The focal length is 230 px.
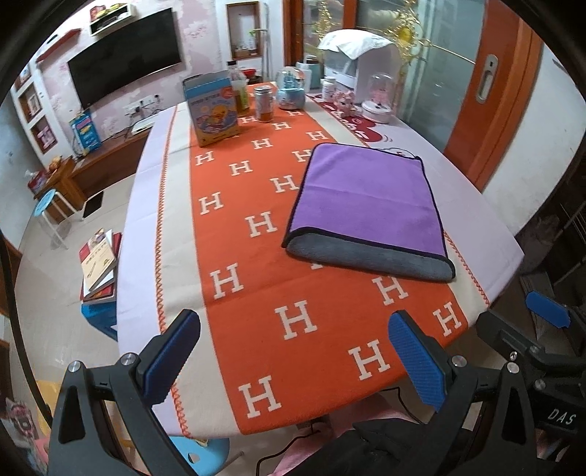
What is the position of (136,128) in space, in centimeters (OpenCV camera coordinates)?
(-141.0, -109.2, 146.8)

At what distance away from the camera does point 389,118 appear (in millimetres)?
614

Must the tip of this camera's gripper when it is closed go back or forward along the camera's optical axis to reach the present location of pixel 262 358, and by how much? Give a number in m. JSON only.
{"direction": "forward", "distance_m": 0.134}

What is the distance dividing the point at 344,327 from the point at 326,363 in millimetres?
56

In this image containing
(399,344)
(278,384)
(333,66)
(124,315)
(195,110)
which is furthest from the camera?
(333,66)

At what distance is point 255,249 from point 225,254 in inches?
1.95

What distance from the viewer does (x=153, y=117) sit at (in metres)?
1.55

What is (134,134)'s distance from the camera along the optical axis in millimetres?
1455

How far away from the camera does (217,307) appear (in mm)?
303

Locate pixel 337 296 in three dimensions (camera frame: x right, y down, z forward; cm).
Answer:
(6.5, 6.8, 31.3)

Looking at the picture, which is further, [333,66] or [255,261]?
[333,66]

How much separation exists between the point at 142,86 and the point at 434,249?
97.76 inches

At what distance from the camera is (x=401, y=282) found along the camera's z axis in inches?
12.64

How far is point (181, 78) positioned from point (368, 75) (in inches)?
73.98

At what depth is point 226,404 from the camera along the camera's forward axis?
0.752ft

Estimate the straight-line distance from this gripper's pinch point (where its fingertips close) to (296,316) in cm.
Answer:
17.6

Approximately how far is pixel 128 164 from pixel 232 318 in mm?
2153

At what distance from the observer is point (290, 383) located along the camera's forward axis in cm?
24.7

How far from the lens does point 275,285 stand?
323 mm

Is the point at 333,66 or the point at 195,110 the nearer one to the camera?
the point at 195,110

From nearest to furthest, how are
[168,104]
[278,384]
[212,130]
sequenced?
[278,384] → [212,130] → [168,104]

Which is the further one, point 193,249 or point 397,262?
point 193,249

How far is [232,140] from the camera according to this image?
0.54 metres

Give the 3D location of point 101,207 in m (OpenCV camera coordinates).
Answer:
(-1.762, -0.376, 1.501)

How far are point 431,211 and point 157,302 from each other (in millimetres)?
536

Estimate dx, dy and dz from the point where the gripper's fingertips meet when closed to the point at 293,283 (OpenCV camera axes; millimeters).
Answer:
(2, 15, 194)

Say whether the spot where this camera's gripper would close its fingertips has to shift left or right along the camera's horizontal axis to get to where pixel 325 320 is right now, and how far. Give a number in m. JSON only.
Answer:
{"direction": "right", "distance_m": 0.045}
